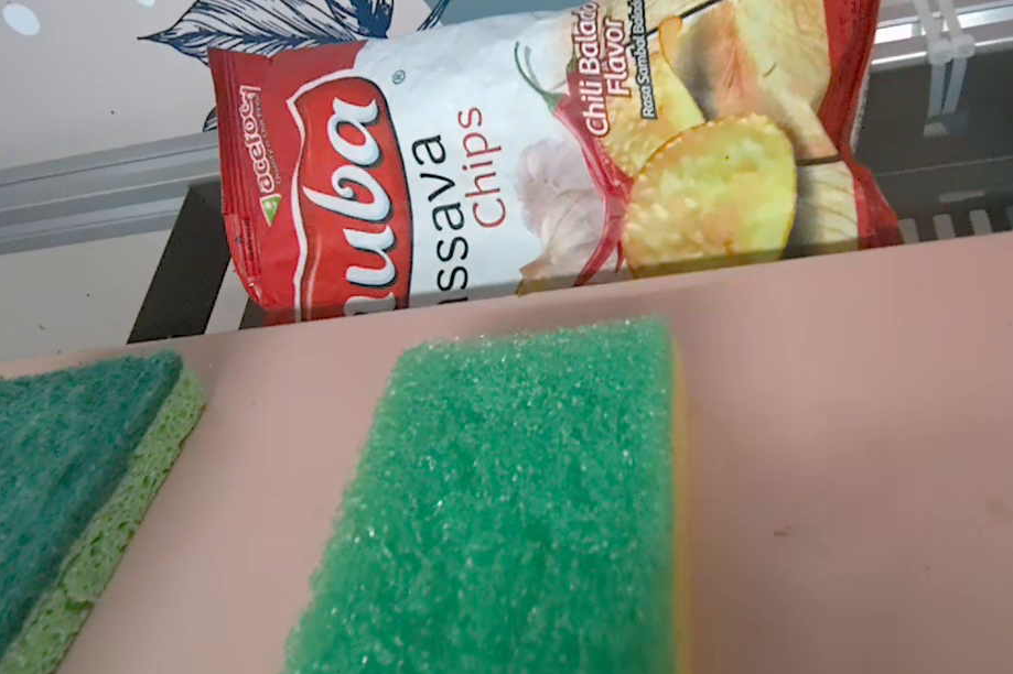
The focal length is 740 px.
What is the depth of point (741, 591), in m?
0.142
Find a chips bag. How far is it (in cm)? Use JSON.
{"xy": [626, 136], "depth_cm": 25.6}
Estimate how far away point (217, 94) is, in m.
0.307
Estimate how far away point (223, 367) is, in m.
0.236
